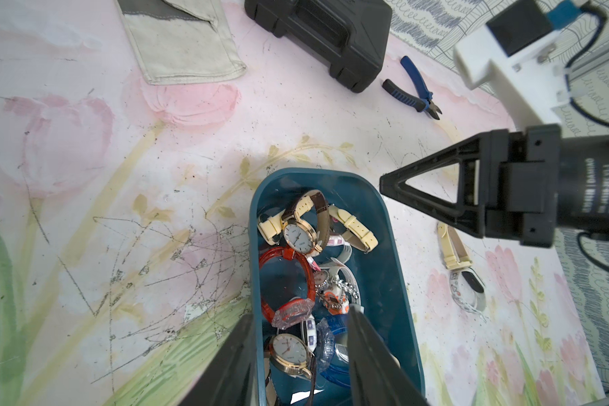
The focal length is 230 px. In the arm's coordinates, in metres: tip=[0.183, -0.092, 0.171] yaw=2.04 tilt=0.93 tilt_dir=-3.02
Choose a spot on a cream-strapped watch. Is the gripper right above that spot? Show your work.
Cream-strapped watch: at (357, 235)
Spot straight below the gripper: (235, 309)
Offset right in the picture ≈ 0.125 m
Offset up in the picture ≈ 0.072 m
Picture right, in the arm's axes = (cos(yaw), sin(yaw)) = (cos(2.04), sin(2.04)) = (-0.452, 0.892)
Picture up, in the arm's axes = (-sin(yaw), cos(yaw)) = (-0.892, -0.452)
Move = offset right × picture right + offset up × picture up = 0.125 × (-0.452, 0.892) + 0.072 × (-0.892, -0.452) = (-0.121, 0.079) m
New position = tip + move = (0.183, -0.092) + (-0.121, 0.079) = (0.062, -0.013) m
Distance to move = √((-0.121)² + 0.079²) = 0.145 m
Lined up (within 0.02 m)? 0.145 ≥ 0.02, so no
